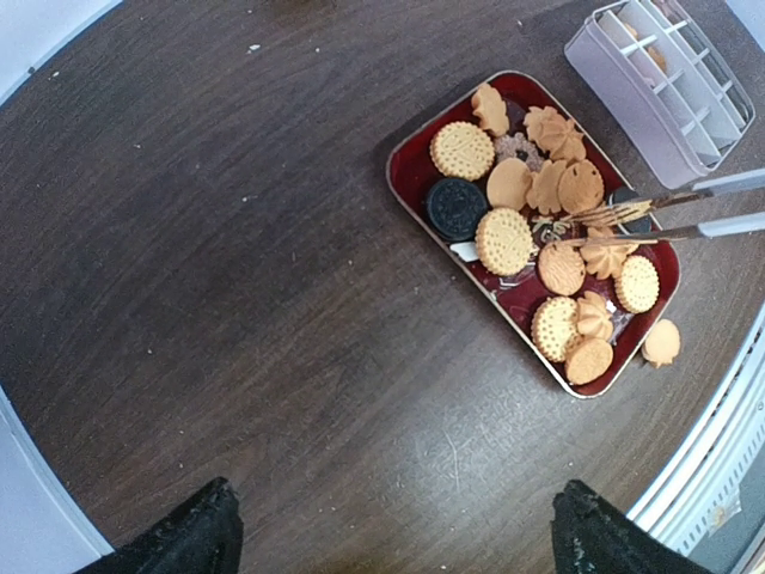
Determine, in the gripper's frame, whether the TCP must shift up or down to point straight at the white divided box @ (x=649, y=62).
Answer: Up.
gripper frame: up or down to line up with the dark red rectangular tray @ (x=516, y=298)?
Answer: Down.
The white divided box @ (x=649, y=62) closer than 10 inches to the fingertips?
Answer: No.
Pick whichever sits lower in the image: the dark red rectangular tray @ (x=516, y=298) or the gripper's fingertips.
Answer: The gripper's fingertips.
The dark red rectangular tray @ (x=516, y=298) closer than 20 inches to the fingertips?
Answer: Yes.
